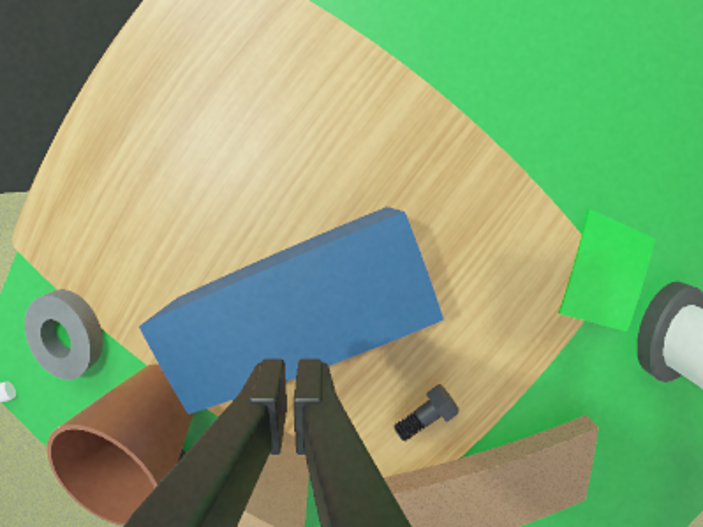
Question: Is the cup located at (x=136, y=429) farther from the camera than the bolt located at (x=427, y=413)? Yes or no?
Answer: no

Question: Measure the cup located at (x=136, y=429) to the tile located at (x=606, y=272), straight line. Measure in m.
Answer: 0.333

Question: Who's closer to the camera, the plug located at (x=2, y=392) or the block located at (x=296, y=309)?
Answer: block

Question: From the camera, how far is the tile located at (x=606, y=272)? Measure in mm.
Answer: 255

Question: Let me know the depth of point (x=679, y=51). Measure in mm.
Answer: 228

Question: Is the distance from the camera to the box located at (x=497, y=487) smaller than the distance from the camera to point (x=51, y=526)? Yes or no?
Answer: yes

